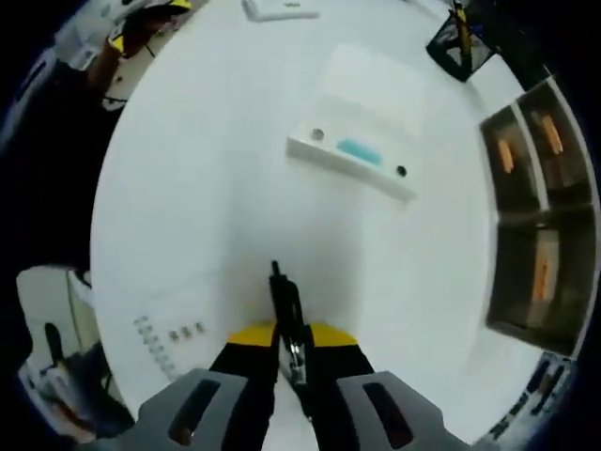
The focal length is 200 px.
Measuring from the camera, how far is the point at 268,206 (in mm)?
125

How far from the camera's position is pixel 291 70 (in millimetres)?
132

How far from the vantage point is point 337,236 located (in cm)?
12.5

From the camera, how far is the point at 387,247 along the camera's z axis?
0.410ft

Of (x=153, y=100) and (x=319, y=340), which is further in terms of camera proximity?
(x=153, y=100)

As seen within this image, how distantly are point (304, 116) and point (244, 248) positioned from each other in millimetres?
93

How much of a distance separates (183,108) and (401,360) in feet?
0.918

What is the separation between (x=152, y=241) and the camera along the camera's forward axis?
0.122 metres

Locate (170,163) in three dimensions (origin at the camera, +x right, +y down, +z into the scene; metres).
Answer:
(-0.095, -0.053, 0.125)

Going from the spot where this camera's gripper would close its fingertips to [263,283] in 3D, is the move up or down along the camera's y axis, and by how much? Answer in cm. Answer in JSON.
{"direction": "up", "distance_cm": 2.3}

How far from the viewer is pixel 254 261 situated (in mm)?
123

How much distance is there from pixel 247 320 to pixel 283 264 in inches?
1.74

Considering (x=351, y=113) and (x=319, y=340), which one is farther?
(x=351, y=113)

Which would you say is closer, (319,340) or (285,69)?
(319,340)

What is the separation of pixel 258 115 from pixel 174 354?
0.194 metres

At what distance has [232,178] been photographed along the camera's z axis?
125mm

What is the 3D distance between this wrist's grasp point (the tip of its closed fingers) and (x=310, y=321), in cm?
0.8

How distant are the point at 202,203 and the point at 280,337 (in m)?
0.100

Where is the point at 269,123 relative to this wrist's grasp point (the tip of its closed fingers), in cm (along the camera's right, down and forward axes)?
(-3.0, -13.4, 0.0)

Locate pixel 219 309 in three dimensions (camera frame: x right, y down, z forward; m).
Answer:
(-0.049, 0.050, 0.116)

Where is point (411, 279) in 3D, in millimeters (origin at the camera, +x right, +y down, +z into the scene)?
(85, 34, 124)

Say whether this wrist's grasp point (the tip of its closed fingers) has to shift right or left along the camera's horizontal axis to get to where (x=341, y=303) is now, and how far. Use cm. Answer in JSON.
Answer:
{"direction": "right", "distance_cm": 1.9}

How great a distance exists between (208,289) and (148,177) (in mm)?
102

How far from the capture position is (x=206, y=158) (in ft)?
0.412

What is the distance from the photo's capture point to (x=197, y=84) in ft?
0.424
